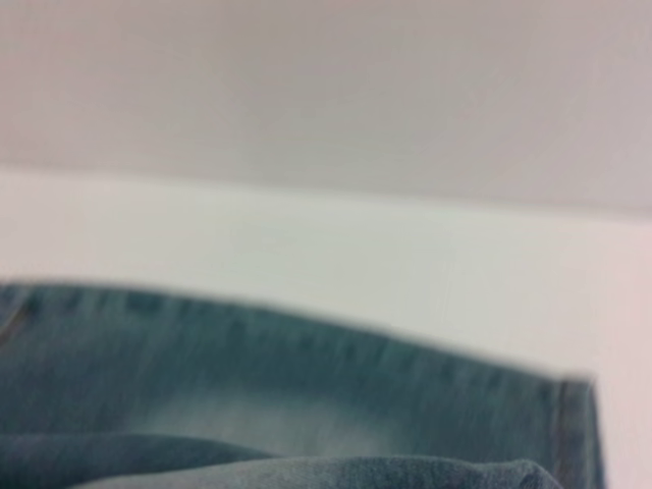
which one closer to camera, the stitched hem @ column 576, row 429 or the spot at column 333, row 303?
the stitched hem @ column 576, row 429

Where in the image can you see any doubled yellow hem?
no doubled yellow hem in view

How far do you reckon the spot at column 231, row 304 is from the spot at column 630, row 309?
10.3 inches

